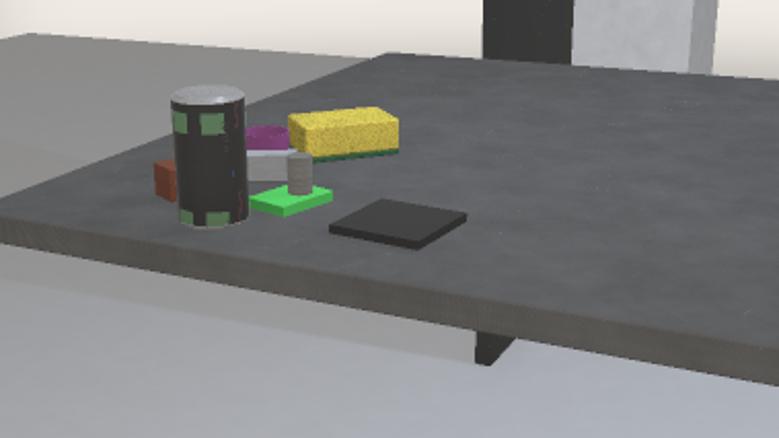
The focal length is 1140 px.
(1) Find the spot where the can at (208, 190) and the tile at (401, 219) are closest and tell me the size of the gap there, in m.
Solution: 0.082
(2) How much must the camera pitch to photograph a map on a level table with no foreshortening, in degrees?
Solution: 72
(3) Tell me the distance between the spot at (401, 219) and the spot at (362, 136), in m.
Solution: 0.246
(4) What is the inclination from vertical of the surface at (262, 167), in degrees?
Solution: 0
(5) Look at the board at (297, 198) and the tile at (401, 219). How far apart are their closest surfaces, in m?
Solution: 0.052
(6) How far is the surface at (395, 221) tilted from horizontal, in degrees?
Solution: 0
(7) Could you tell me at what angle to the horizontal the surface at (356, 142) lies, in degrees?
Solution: 89
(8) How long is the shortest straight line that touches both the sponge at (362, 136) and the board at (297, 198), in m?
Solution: 0.104
